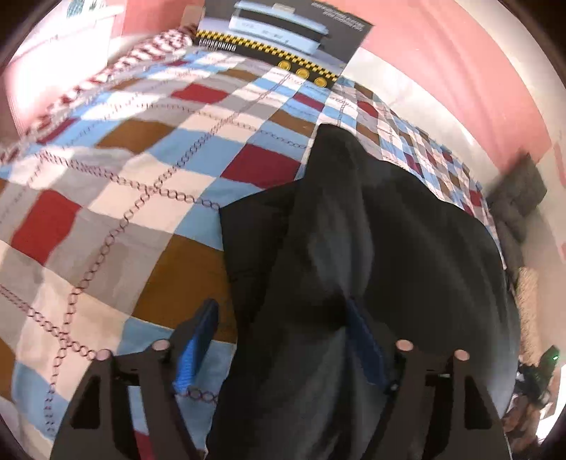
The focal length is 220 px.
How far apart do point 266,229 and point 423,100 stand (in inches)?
32.83

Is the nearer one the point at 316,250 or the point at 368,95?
the point at 316,250

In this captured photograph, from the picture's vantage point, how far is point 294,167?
9.77 inches

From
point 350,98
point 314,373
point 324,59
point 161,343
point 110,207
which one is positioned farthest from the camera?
point 350,98

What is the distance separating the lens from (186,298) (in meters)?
0.13

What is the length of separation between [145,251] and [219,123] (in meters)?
0.19

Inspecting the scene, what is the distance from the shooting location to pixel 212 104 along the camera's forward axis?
0.26 m

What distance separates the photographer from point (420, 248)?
149 millimetres

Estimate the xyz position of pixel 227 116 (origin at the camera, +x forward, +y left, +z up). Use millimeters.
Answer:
(254, 71, 170)

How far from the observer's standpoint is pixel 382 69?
500mm

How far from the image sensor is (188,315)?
12.7 centimetres

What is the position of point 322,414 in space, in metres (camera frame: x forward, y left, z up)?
(0.085, -0.022, -0.088)

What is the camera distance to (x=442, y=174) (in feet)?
1.83

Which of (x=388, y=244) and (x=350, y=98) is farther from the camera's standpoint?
(x=350, y=98)

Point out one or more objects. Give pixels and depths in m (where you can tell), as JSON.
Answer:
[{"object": "pink wall", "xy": [460, 63]}, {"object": "black appliance box", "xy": [283, 38]}, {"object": "checkered bedspread", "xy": [141, 170], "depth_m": 0.164}, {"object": "large black garment", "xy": [371, 226]}]

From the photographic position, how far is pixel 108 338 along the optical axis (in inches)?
3.70

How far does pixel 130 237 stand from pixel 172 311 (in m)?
0.06

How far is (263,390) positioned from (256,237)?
0.10 m
